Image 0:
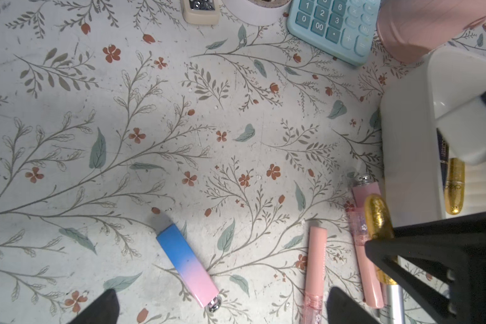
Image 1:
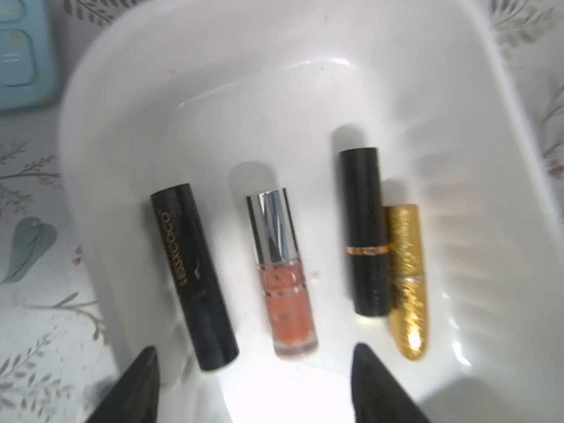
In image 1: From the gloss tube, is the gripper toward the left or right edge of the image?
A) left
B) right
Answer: B) right
